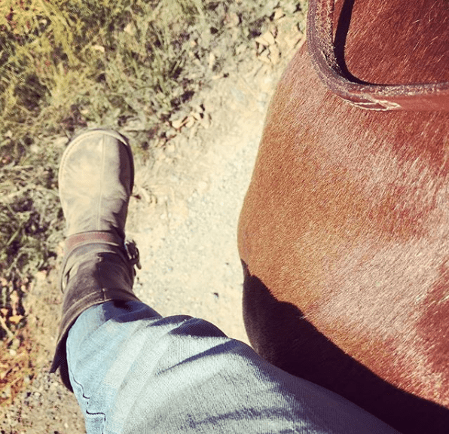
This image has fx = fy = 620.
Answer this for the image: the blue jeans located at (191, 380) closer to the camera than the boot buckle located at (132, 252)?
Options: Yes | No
Yes
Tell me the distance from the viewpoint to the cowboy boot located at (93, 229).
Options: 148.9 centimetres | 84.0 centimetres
84.0 centimetres
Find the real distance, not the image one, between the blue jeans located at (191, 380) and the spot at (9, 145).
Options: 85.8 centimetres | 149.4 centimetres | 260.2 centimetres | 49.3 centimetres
49.3 centimetres
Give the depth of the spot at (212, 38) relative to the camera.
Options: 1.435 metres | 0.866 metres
0.866 metres
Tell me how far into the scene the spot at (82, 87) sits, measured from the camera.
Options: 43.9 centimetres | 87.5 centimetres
87.5 centimetres
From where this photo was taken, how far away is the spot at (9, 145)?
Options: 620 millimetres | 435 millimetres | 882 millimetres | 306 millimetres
882 millimetres
